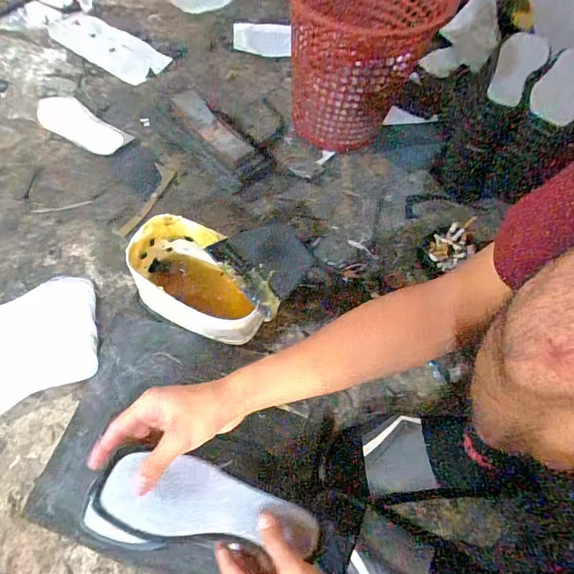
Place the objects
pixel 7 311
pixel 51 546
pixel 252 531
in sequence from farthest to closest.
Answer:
pixel 7 311 > pixel 51 546 > pixel 252 531

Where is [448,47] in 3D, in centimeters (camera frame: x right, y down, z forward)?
(34.4, -52.4, 100.1)

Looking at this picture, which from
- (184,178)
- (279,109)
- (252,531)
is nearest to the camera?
(252,531)

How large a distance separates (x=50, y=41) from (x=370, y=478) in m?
1.13

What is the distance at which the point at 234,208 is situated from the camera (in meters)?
0.73

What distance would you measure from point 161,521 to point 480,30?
3.793 feet

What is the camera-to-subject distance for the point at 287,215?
2.421ft

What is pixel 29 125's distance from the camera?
2.522 ft

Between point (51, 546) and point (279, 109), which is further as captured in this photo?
point (279, 109)

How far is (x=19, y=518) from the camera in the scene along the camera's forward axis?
0.45 m

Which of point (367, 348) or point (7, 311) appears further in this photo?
point (7, 311)

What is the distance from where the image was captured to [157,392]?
0.38 meters

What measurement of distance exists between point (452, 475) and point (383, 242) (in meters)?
0.38

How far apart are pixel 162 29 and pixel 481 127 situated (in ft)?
2.50

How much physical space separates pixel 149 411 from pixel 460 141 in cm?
69.4

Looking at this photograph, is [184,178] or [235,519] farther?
[184,178]

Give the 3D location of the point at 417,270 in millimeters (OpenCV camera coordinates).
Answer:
(204, -22, 694)

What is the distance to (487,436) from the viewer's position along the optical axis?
1.445 ft

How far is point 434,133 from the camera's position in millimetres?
793

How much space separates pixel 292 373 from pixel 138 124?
66.0 centimetres

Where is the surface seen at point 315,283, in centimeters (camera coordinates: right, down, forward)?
(4.0, -0.3, 67.2)

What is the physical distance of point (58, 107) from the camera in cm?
79.3

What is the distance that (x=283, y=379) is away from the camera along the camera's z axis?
0.40 meters
